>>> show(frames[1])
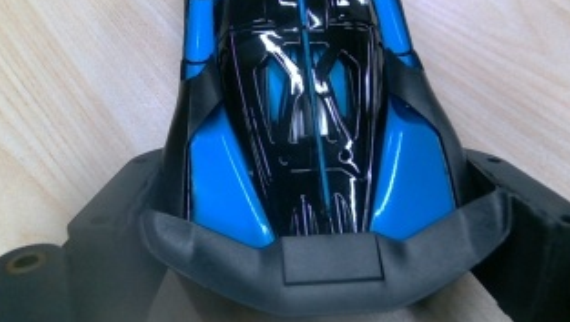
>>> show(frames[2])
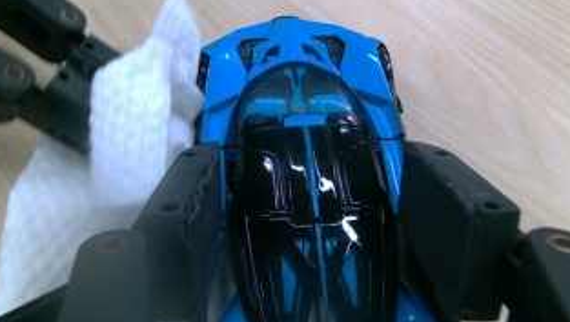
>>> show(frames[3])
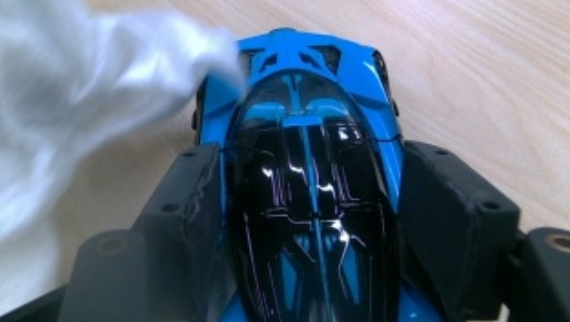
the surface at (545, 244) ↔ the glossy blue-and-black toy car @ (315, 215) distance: 47 millimetres
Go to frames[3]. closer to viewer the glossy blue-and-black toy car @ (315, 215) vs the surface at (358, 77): the glossy blue-and-black toy car @ (315, 215)
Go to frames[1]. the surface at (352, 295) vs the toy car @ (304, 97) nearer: the surface at (352, 295)
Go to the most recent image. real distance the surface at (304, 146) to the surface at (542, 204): 89 millimetres
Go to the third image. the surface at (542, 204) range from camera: 135 millimetres
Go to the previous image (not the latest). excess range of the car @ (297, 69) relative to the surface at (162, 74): 33 millimetres
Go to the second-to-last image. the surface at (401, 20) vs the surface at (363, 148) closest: the surface at (363, 148)
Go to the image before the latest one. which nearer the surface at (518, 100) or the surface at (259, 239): the surface at (259, 239)
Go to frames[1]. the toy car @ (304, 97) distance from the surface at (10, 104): 100 millimetres
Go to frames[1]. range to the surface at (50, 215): 107 millimetres
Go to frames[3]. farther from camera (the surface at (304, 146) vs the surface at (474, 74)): the surface at (474, 74)
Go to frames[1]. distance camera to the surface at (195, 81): 96 millimetres
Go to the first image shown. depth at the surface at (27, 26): 141 millimetres
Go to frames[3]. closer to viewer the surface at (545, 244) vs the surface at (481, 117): the surface at (545, 244)
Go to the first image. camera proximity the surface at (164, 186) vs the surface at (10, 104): the surface at (164, 186)
